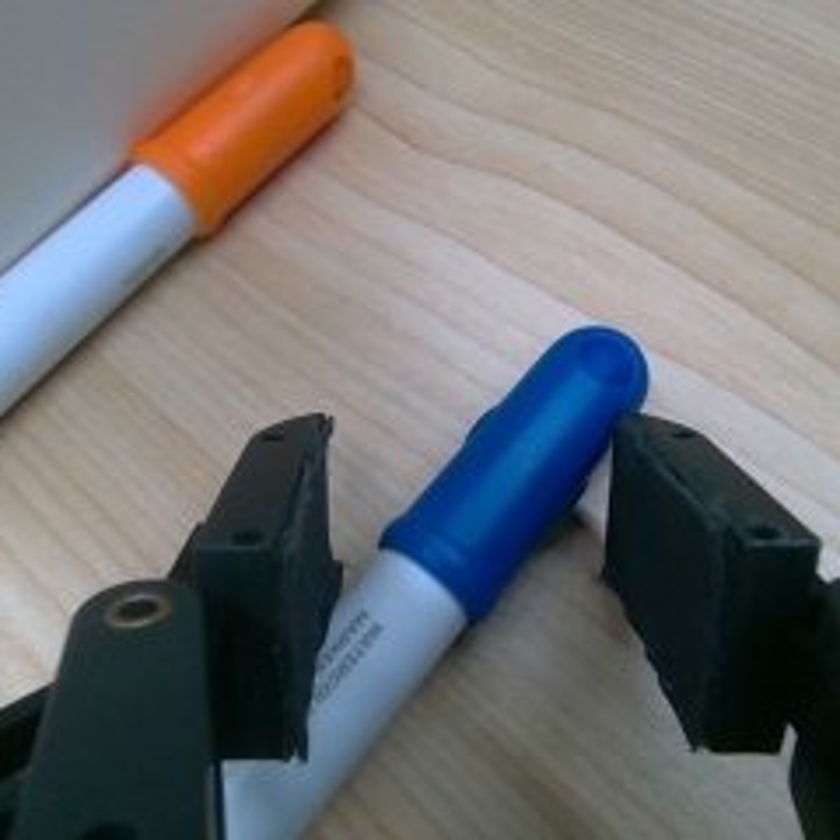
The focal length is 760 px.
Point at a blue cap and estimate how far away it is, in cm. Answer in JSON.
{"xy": [509, 484], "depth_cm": 10.2}
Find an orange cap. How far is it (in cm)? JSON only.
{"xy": [257, 117], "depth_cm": 13.0}
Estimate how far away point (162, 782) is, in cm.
4.7
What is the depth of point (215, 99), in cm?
12.9
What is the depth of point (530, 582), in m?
0.11
